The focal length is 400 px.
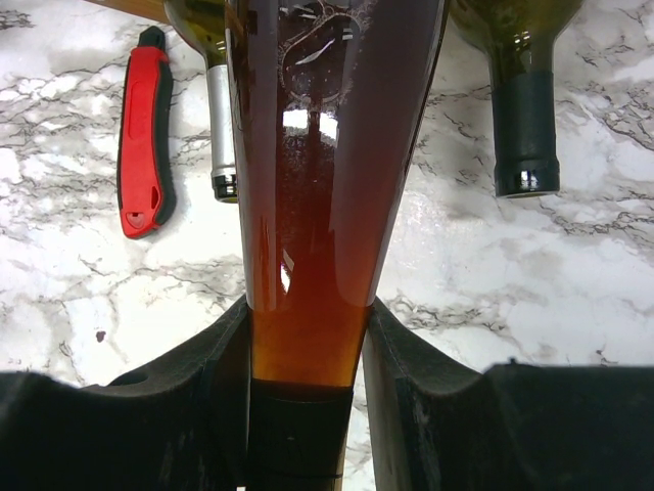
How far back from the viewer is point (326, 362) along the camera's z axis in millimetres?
123

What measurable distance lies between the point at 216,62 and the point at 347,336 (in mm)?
166

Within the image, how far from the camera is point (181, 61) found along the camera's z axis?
306 mm

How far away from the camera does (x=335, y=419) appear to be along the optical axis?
0.420 feet

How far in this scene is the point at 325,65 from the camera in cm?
9.7

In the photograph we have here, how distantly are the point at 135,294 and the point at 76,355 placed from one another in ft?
0.237

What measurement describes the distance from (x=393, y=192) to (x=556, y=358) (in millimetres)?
230

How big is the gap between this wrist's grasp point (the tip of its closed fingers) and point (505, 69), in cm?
15.2

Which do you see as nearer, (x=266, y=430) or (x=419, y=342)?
(x=419, y=342)

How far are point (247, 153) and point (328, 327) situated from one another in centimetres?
5.5

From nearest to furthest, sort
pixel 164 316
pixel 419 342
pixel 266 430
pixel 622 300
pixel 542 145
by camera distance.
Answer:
pixel 419 342 < pixel 266 430 < pixel 542 145 < pixel 622 300 < pixel 164 316

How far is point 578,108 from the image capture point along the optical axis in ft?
0.893

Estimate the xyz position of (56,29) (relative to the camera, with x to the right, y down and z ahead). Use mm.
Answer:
(-220, -177, 319)

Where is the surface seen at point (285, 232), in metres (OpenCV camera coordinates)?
(-0.012, -0.004, 0.110)

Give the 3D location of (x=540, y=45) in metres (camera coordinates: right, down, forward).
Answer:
(0.103, -0.099, 0.194)

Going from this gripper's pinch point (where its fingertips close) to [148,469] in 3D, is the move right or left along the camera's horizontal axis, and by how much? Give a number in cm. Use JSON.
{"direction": "left", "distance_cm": 2.0}

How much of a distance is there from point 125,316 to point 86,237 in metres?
0.070

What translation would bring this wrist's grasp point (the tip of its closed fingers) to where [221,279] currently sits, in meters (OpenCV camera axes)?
(-0.076, 0.004, 0.154)

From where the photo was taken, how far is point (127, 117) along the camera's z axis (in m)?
0.292

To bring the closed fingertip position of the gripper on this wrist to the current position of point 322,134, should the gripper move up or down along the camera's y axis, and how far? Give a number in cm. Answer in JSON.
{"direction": "up", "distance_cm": 4.8}

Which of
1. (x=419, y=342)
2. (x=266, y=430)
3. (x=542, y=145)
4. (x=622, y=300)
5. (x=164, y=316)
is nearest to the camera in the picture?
(x=419, y=342)

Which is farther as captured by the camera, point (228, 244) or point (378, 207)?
point (228, 244)

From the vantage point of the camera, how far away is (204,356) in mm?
88

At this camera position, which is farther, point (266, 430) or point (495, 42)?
point (495, 42)

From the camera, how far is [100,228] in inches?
12.39

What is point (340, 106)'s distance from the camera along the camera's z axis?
0.328 ft

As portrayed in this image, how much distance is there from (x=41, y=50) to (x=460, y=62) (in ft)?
1.082
